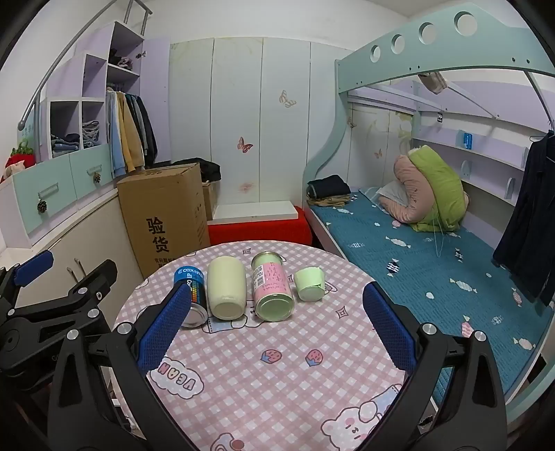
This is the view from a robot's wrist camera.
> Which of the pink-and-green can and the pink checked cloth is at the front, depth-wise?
the pink checked cloth
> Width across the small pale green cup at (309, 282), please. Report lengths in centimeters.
approximately 5.6cm
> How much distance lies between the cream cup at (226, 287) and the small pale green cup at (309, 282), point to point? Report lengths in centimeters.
approximately 14.9cm
